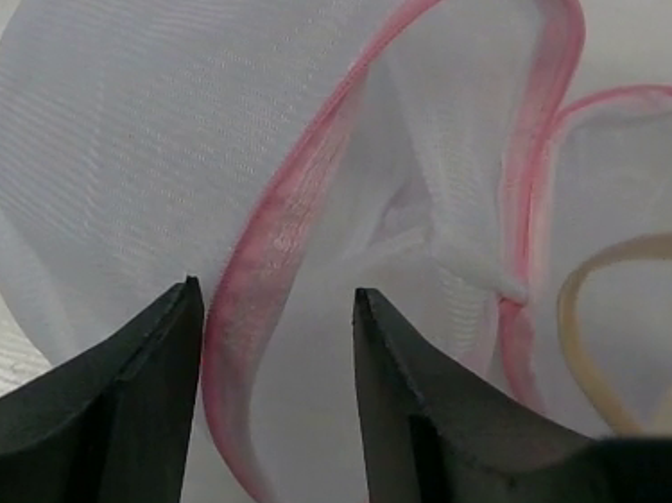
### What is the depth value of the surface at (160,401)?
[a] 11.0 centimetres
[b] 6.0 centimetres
a

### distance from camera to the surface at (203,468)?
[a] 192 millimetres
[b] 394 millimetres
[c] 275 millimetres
c

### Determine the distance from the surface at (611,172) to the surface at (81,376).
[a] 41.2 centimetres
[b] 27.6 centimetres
b

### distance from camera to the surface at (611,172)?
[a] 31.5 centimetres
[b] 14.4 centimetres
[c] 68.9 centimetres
a

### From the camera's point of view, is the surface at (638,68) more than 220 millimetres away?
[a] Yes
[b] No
a

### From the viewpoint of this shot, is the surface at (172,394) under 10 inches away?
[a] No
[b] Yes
b

